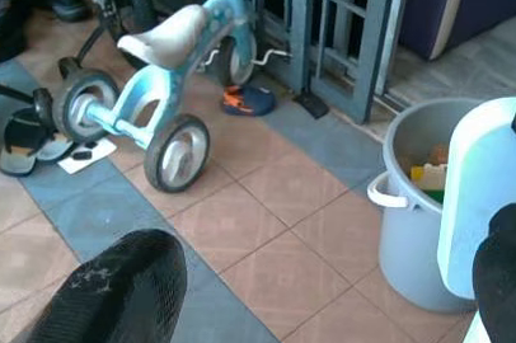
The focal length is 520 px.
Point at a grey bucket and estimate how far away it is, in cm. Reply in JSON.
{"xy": [411, 229], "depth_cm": 84.9}
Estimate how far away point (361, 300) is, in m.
1.001
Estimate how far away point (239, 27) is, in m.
1.263
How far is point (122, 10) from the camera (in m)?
1.343
